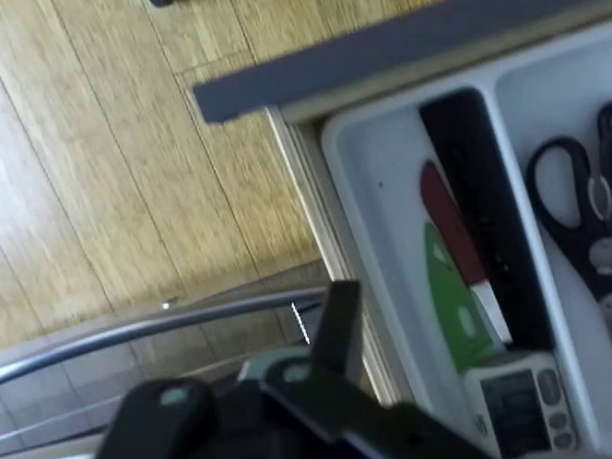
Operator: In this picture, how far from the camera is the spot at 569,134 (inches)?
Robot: 15.5 in.
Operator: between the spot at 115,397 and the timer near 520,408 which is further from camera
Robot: The spot at 115,397.
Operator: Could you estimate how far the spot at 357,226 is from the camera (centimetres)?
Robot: 39.1 cm.
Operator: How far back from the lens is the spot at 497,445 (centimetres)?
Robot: 43.8 cm.
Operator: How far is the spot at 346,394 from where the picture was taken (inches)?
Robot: 4.3 in.
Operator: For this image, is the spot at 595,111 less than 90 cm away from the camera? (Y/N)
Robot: Y.
